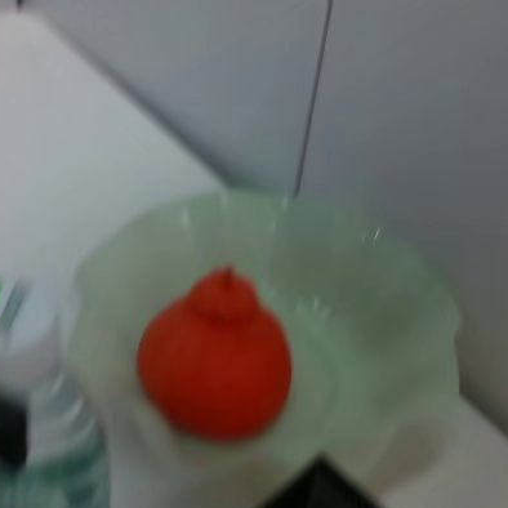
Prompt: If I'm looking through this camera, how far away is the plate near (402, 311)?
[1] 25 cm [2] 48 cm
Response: 2

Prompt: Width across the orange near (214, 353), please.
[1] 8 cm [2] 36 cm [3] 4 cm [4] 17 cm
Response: 1

